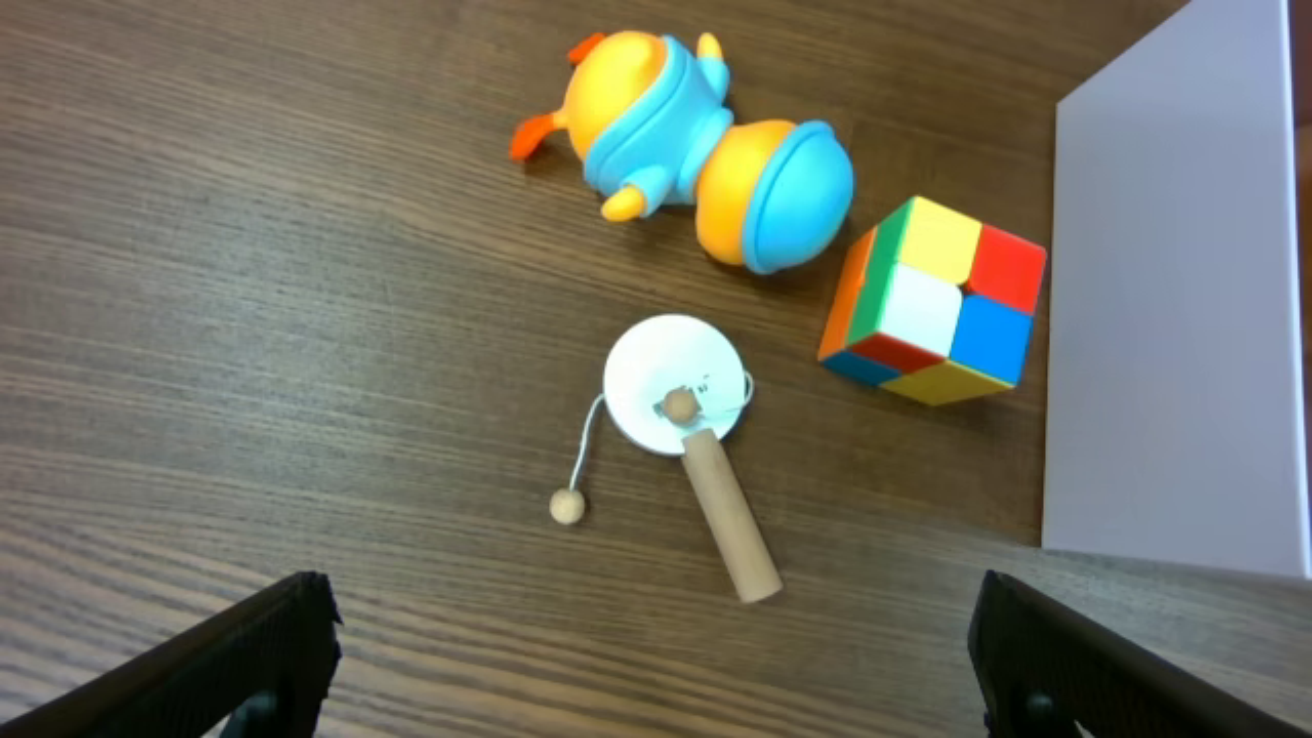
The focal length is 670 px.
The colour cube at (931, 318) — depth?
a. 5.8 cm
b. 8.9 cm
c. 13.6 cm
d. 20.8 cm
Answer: d
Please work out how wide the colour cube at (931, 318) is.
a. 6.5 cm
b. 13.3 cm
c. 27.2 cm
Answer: a
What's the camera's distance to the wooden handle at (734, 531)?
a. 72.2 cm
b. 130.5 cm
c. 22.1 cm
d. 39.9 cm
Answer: c
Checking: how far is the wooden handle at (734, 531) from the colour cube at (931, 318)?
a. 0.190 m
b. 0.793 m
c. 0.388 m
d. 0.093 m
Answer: d
